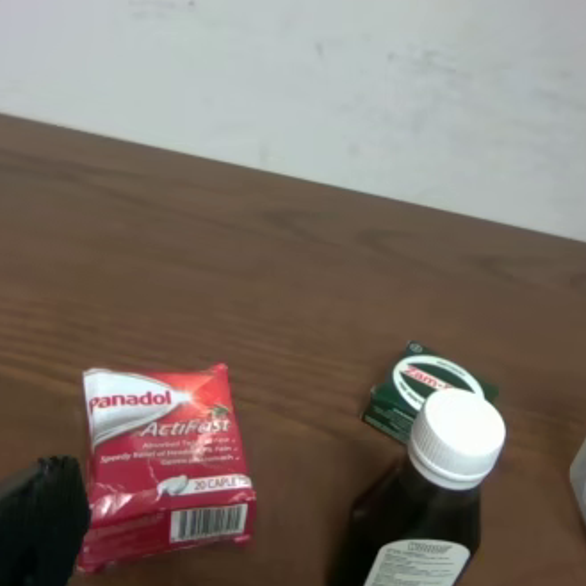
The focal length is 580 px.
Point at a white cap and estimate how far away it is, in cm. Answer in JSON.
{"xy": [458, 426], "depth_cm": 19.5}
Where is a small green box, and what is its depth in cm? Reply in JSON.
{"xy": [423, 373], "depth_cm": 34.8}
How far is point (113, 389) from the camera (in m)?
0.269
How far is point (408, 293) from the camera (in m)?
0.471
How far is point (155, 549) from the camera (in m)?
0.245
